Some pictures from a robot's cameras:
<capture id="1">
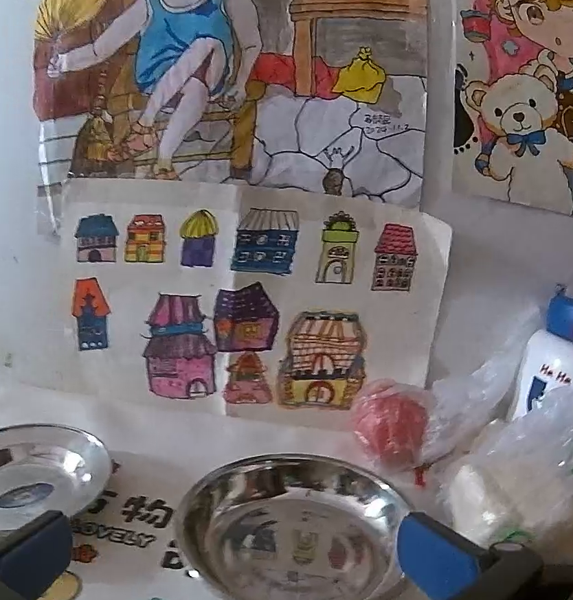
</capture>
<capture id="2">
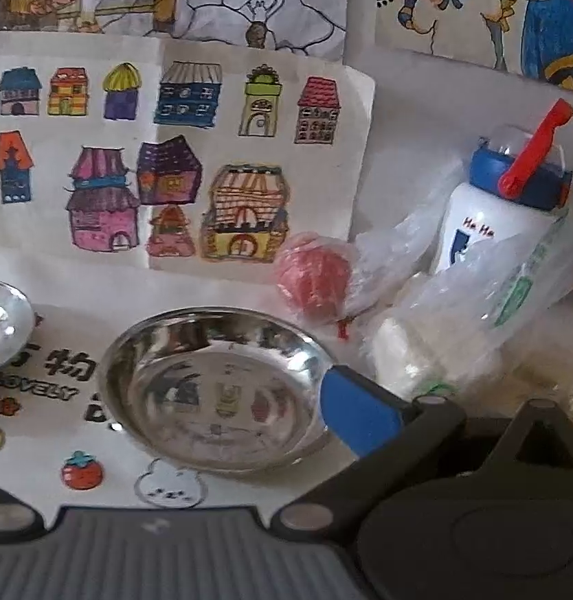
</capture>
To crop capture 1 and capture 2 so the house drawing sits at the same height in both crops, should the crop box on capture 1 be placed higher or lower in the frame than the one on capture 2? Lower
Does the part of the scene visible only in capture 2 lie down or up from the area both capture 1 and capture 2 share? Down
